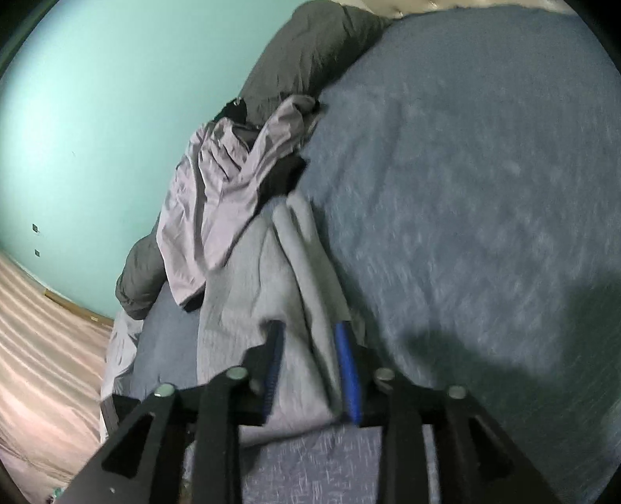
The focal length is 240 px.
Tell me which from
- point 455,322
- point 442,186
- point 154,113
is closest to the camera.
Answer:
point 455,322

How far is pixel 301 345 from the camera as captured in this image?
0.185 m

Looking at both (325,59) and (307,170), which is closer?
(307,170)

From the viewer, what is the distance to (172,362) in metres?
0.498

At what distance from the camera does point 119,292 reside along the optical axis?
0.994m

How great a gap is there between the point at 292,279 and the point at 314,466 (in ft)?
0.604

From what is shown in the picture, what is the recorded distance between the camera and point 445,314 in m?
0.143

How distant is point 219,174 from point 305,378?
0.550 m

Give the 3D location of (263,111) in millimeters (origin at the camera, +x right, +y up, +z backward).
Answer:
(-149, 452, -669)

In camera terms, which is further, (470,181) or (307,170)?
(307,170)

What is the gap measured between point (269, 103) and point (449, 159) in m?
0.649

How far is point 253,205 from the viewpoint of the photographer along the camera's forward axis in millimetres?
492

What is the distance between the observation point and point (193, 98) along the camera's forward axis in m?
0.809

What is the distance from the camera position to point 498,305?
0.376ft

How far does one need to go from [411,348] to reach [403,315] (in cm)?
2.7

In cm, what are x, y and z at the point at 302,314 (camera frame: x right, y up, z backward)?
(-0.7, -5.6, -21.3)

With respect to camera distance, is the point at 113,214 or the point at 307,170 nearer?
the point at 307,170

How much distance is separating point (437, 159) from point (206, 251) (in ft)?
1.565

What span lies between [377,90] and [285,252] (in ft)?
1.276

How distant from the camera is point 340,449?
143mm

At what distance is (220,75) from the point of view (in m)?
0.774

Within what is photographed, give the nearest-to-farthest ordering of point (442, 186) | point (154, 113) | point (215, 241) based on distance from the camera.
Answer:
point (442, 186)
point (215, 241)
point (154, 113)

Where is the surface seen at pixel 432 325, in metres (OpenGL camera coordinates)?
(0.085, -0.050, -0.147)
